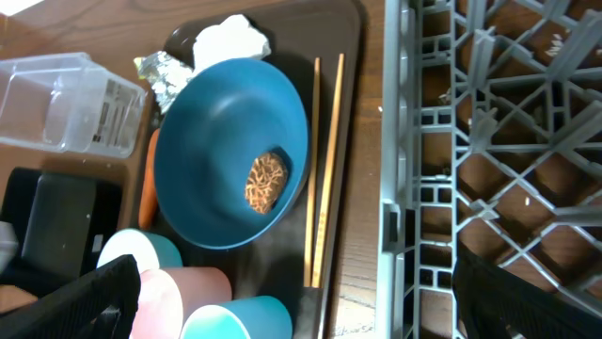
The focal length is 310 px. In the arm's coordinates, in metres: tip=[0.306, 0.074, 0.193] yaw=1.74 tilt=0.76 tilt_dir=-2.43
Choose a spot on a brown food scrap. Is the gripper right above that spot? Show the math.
Brown food scrap: at (268, 175)
Going straight down, the gripper lands at: (375, 256)
Error right in the picture ≈ -0.123 m
Error up in the picture ≈ 0.072 m
Picture right, in the arm's axes = (cos(yaw), sin(yaw)) = (cos(1.74), sin(1.74)) = (-0.168, 0.986)
Picture up, in the arm's axes = (-sin(yaw), cos(yaw)) = (-0.986, -0.168)
Move = error right × picture right + error up × picture up = -0.123 × (-0.168, 0.986) + 0.072 × (-0.986, -0.168) = (-0.050, -0.133) m
Target = tip + move = (0.306, 0.074) + (-0.050, -0.133) = (0.256, -0.059) m
Length of the move = √((-0.050)² + (-0.133)²) = 0.142 m
Lined up (within 0.02 m)? 0.142 ≥ 0.02, so no
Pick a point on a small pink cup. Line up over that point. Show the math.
Small pink cup: at (179, 290)
Going straight down, the gripper lands at: (375, 256)
Error right in the picture ≈ -0.179 m
Error up in the picture ≈ -0.037 m
Picture right, in the arm's axes = (cos(yaw), sin(yaw)) = (cos(1.74), sin(1.74)) = (-0.168, 0.986)
Picture up, in the arm's axes = (-sin(yaw), cos(yaw)) = (-0.986, -0.168)
Move = error right × picture right + error up × picture up = -0.179 × (-0.168, 0.986) + (-0.037) × (-0.986, -0.168) = (0.067, -0.170) m
Target = tip + move = (0.306, 0.074) + (0.067, -0.170) = (0.373, -0.096) m
Length of the move = √(0.067² + (-0.170)²) = 0.183 m
Lined up already (within 0.02 m)? 0.183 ≥ 0.02, so no
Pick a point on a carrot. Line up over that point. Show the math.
Carrot: at (145, 205)
Going straight down, the gripper lands at: (375, 256)
Error right in the picture ≈ -0.321 m
Error up in the picture ≈ 0.047 m
Picture right, in the arm's axes = (cos(yaw), sin(yaw)) = (cos(1.74), sin(1.74)) = (-0.168, 0.986)
Picture up, in the arm's axes = (-sin(yaw), cos(yaw)) = (-0.986, -0.168)
Move = error right × picture right + error up × picture up = -0.321 × (-0.168, 0.986) + 0.047 × (-0.986, -0.168) = (0.008, -0.324) m
Target = tip + move = (0.306, 0.074) + (0.008, -0.324) = (0.314, -0.250) m
Length of the move = √(0.008² + (-0.324)²) = 0.324 m
Lined up already (within 0.02 m)? 0.324 ≥ 0.02, so no
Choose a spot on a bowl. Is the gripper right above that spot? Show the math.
Bowl: at (235, 119)
Going straight down, the gripper lands at: (375, 256)
Error right in the picture ≈ -0.184 m
Error up in the picture ≈ 0.149 m
Picture right, in the arm's axes = (cos(yaw), sin(yaw)) = (cos(1.74), sin(1.74)) = (-0.168, 0.986)
Picture up, in the arm's axes = (-sin(yaw), cos(yaw)) = (-0.986, -0.168)
Move = error right × picture right + error up × picture up = -0.184 × (-0.168, 0.986) + 0.149 × (-0.986, -0.168) = (-0.116, -0.206) m
Target = tip + move = (0.306, 0.074) + (-0.116, -0.206) = (0.190, -0.132) m
Length of the move = √((-0.116)² + (-0.206)²) = 0.236 m
Lined up (within 0.02 m)? 0.236 ≥ 0.02, so no
